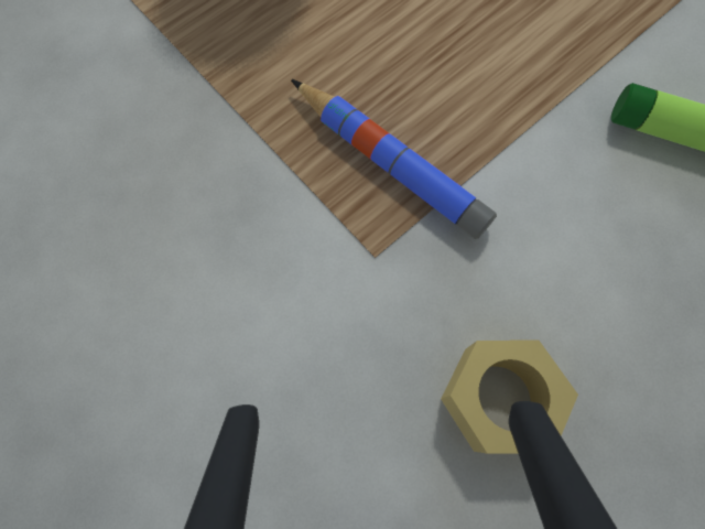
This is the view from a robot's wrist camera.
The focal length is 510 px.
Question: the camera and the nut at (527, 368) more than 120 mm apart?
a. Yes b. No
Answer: a

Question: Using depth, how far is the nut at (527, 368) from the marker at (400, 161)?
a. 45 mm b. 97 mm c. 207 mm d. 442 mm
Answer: b

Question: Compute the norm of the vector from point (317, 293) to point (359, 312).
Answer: 19 mm

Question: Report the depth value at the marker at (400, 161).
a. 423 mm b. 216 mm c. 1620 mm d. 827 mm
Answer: b

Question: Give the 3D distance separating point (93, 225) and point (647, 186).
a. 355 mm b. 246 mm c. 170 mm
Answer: b

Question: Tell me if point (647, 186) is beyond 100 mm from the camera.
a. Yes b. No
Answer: a

